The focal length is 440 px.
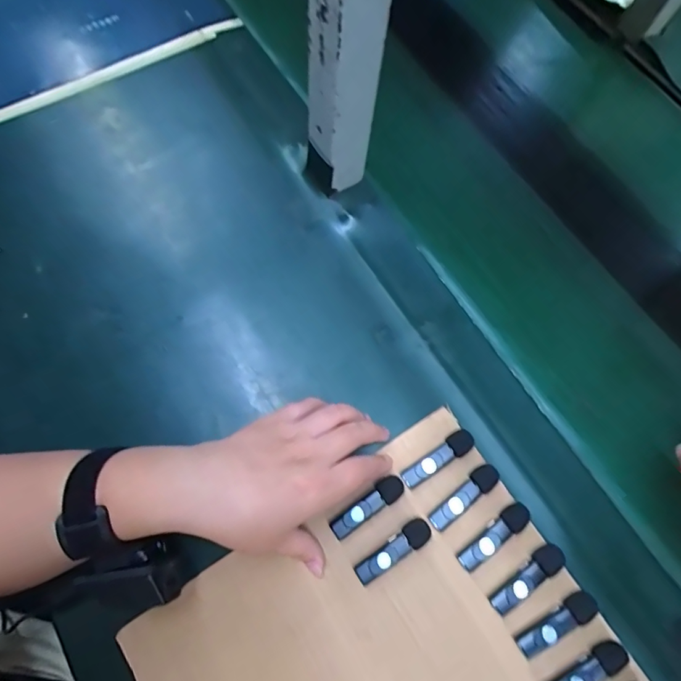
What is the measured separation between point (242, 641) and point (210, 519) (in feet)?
0.37

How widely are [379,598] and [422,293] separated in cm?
25.9

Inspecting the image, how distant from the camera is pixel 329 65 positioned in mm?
319

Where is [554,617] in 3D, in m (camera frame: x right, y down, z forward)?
(0.156, 0.202, 0.323)

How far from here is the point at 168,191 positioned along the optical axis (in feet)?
1.49

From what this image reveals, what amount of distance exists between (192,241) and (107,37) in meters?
0.32

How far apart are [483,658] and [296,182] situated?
437 mm

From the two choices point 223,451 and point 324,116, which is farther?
point 324,116

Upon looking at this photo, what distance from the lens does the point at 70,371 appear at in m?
0.39

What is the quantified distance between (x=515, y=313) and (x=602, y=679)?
28.8 centimetres

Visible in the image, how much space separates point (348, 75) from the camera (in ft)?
1.05

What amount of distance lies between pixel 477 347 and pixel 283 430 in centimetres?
19.8

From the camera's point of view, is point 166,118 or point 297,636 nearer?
point 297,636

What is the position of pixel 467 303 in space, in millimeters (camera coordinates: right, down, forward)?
(123, -36, 427)

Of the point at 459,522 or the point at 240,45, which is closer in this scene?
the point at 459,522

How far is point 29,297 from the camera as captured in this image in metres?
0.39

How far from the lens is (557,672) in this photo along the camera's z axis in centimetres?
31.4

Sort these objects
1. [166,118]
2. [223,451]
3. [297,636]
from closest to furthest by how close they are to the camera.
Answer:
[223,451]
[297,636]
[166,118]

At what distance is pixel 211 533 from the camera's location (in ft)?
0.92

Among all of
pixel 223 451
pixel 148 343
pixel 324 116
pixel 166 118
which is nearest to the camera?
pixel 223 451

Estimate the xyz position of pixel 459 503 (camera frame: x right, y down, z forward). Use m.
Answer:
(0.092, 0.126, 0.342)

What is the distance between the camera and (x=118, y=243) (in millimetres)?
434

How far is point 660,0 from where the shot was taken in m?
0.50
